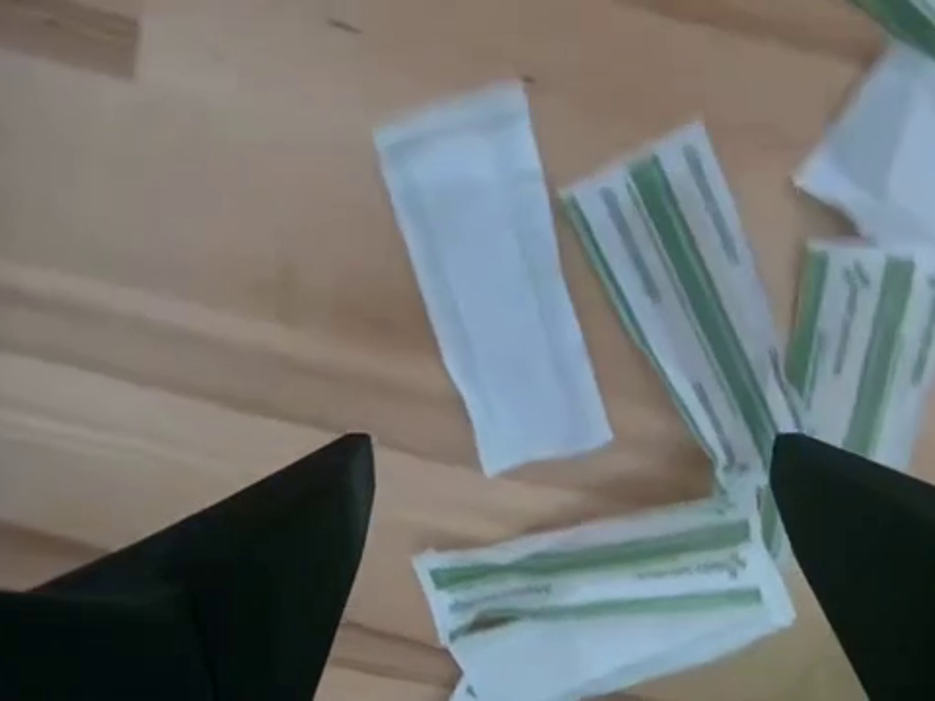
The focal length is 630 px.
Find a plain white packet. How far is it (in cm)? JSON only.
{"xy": [460, 156], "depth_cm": 13.7}
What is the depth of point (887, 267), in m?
0.142
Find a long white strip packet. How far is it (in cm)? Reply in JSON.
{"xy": [875, 312], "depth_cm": 14.6}
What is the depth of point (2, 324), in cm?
14.8
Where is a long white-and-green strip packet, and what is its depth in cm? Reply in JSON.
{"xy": [649, 211], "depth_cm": 14.0}
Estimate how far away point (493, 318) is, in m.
0.148
